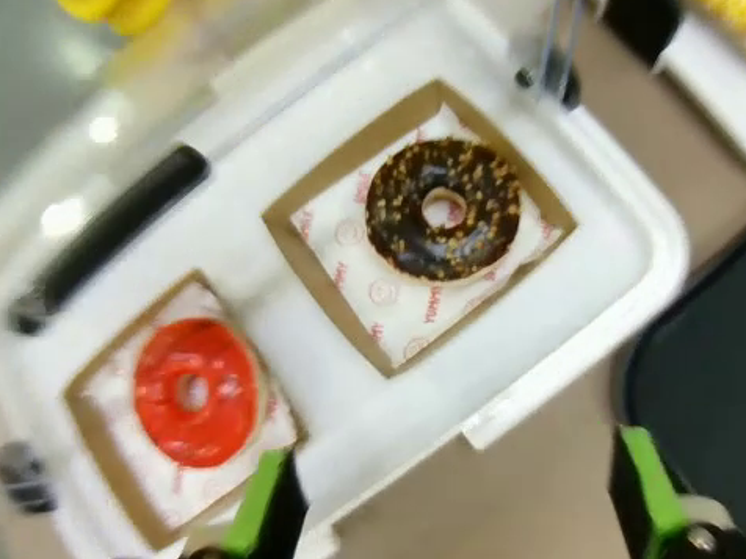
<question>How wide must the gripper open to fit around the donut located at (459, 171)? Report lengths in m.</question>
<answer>0.090</answer>
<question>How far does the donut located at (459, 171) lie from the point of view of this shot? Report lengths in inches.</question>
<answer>13.0</answer>
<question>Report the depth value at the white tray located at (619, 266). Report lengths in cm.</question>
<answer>33.2</answer>
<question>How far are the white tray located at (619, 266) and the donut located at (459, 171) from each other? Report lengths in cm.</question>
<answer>11.4</answer>
